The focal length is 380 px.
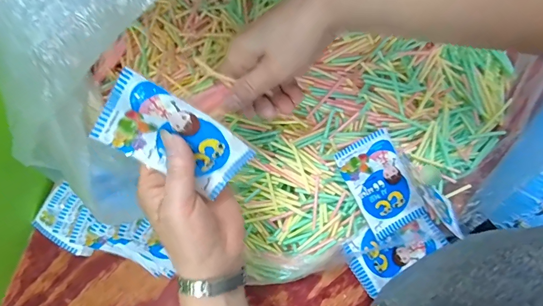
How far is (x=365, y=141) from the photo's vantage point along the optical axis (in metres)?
0.421

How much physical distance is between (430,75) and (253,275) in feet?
1.009

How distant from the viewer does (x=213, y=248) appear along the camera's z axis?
0.285 m

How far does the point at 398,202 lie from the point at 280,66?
216 millimetres

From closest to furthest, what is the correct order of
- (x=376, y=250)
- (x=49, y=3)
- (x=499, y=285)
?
(x=49, y=3)
(x=499, y=285)
(x=376, y=250)

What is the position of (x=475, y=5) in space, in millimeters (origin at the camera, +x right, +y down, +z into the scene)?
(137, -99, 252)

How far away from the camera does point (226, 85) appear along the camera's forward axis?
0.332m

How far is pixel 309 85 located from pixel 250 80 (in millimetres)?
131

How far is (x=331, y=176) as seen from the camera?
41.8 centimetres

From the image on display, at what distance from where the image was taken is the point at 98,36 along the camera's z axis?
0.676 ft

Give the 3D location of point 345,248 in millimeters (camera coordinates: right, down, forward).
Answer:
(80, 103, 410)

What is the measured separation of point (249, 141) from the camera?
0.425 meters

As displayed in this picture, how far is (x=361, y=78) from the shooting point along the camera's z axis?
433mm

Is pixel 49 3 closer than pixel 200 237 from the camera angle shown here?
Yes

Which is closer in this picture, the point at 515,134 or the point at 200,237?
the point at 200,237

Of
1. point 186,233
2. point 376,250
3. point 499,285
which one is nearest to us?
point 499,285

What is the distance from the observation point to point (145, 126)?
0.898 feet

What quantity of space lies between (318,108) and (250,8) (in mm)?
146

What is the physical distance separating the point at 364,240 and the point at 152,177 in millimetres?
244

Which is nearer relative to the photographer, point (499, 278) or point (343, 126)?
point (499, 278)

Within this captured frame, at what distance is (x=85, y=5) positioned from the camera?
0.199 meters

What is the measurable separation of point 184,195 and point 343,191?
21.1cm

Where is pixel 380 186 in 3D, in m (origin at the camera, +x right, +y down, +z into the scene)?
(0.121, 0.037, 0.419)
